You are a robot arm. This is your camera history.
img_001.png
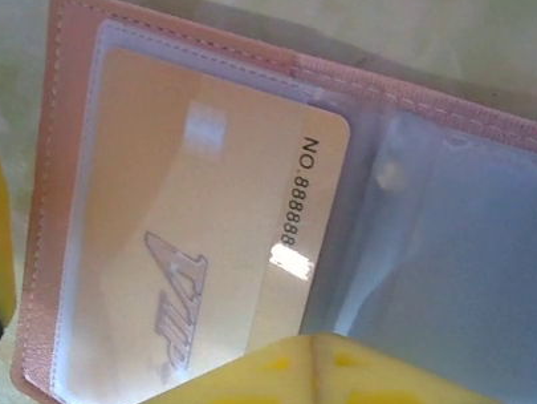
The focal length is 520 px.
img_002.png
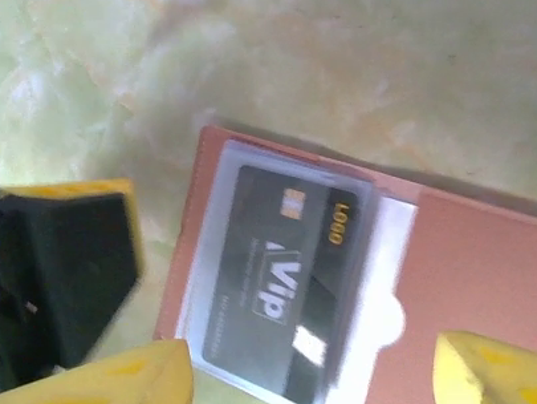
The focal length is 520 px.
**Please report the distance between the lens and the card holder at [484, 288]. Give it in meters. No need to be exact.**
That's 0.18 metres.

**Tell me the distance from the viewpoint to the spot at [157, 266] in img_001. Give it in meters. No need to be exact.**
0.12 metres or so.

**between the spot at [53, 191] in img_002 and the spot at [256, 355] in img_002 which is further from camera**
The spot at [256, 355] in img_002.

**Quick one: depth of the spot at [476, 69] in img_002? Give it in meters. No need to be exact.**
Around 0.18 metres.

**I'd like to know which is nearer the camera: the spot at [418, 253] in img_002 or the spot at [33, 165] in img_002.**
The spot at [418, 253] in img_002 is the nearer one.

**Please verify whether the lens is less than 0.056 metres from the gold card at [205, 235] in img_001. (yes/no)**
No

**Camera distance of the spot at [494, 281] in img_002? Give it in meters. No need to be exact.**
The camera is 0.18 metres from the spot at [494, 281] in img_002.

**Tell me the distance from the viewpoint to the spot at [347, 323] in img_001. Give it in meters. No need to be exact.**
It's about 0.10 metres away.

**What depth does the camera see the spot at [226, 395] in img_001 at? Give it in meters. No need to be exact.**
0.07 metres from the camera.

